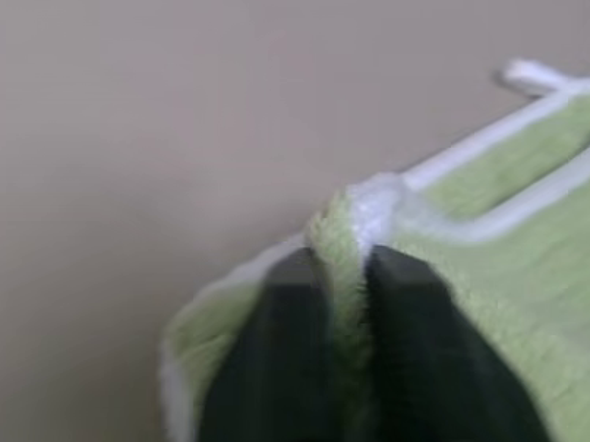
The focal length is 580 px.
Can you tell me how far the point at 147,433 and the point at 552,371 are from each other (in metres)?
0.090

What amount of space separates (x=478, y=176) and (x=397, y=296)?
0.121 m

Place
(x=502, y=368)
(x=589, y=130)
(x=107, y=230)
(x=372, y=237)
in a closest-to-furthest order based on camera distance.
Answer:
(x=502, y=368) → (x=372, y=237) → (x=107, y=230) → (x=589, y=130)

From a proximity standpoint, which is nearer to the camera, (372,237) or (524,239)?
(372,237)

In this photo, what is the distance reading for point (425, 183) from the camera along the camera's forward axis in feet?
0.578

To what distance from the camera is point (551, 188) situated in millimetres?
192

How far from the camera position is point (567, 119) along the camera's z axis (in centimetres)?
22.2

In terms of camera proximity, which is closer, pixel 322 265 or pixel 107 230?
pixel 322 265

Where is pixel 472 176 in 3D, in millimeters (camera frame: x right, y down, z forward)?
(57, -14, 187)

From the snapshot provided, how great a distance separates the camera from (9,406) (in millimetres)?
114

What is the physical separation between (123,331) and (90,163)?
5.3 centimetres

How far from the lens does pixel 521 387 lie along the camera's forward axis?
71 millimetres

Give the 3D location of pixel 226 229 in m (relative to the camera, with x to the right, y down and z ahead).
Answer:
(-0.019, 0.002, 0.158)

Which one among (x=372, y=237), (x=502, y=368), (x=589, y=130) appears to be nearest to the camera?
(x=502, y=368)

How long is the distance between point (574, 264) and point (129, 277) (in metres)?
0.126

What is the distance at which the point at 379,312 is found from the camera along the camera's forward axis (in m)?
0.082

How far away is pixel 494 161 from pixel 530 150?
2.0 cm

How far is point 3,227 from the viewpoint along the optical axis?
13.8 centimetres

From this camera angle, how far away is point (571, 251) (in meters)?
0.173

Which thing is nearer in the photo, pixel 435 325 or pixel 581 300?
pixel 435 325

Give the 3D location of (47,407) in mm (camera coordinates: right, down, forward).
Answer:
(-50, 38, 116)

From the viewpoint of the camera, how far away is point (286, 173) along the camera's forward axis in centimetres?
17.9

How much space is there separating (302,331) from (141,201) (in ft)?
0.310
